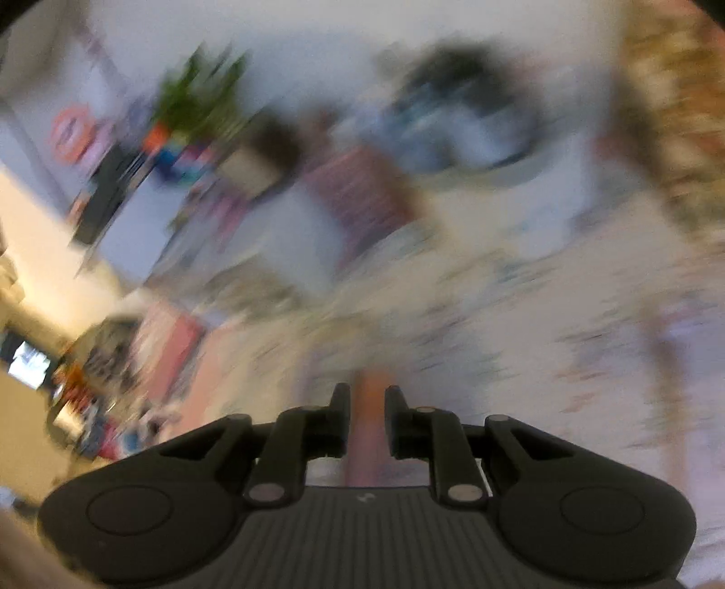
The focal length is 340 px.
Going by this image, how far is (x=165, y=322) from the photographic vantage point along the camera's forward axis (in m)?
0.62

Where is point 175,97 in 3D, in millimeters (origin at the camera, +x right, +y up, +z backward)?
(-191, 218, -246)

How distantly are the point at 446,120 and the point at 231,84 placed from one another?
0.22m

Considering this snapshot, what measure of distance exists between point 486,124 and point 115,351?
831 mm

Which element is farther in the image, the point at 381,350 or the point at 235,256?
the point at 235,256

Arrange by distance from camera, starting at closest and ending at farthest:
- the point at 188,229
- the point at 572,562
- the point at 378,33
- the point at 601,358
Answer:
the point at 572,562, the point at 601,358, the point at 378,33, the point at 188,229

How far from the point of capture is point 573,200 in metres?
0.20

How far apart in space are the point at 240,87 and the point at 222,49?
56 millimetres

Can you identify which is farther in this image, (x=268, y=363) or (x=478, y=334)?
(x=268, y=363)

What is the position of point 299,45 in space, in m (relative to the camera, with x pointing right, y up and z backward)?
(-0.062, 0.254, -0.239)

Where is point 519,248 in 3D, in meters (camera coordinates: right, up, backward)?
(0.110, 0.047, -0.222)

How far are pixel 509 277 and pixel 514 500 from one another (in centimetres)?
21.1

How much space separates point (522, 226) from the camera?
20.2 centimetres

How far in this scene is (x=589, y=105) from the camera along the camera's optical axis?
0.22 meters

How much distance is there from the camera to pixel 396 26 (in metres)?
0.21

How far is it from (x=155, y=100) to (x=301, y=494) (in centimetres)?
39.3

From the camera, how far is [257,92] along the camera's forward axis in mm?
289

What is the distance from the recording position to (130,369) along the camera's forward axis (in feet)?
2.00

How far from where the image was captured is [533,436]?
0.240ft

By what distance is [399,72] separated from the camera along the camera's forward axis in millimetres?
163

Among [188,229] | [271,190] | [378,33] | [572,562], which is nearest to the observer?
[572,562]

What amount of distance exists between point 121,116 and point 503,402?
0.50 metres

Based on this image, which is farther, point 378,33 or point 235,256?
point 235,256
